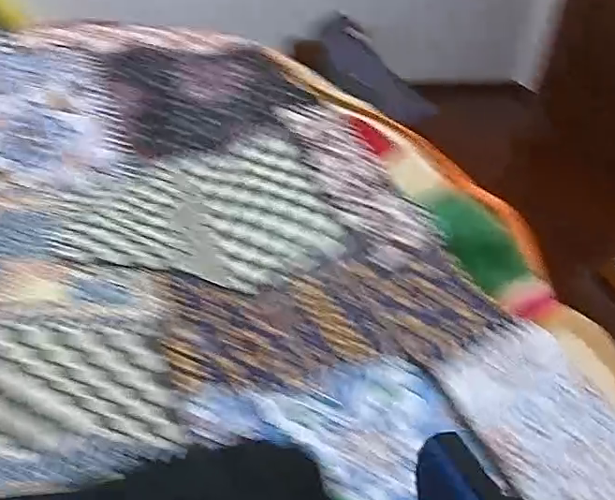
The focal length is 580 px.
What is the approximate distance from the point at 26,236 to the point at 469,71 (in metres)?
2.079

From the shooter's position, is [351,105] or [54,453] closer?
[54,453]

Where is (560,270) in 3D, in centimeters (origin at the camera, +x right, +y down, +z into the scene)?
(72.0, 4.7, 152.0)

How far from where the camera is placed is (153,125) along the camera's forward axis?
0.627 metres

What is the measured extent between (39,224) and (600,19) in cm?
199.8

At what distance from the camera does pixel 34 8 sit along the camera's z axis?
4.086 ft

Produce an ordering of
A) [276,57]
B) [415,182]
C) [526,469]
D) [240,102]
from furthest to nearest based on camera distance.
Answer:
[276,57]
[240,102]
[415,182]
[526,469]

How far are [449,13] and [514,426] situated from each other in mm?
1887

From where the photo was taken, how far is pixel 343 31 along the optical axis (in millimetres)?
1652

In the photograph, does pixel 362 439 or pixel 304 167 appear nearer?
pixel 362 439

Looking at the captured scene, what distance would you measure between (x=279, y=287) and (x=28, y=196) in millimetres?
272

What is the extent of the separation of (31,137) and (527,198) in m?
1.569

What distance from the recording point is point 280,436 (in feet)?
1.109

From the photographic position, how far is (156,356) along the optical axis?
0.367 metres

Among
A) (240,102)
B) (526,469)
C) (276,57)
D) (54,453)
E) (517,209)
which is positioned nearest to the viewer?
(54,453)

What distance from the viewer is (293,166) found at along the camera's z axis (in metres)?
0.593

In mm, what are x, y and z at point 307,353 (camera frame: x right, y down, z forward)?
(1, 77, 427)

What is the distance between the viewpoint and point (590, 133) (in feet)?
6.255

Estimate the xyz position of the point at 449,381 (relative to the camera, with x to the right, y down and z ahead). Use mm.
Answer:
(102, 90, 388)

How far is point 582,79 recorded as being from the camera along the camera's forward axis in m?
1.910

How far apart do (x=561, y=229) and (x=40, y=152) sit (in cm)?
153.8

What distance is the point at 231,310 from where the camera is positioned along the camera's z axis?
445 millimetres

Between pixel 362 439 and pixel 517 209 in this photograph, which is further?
pixel 517 209
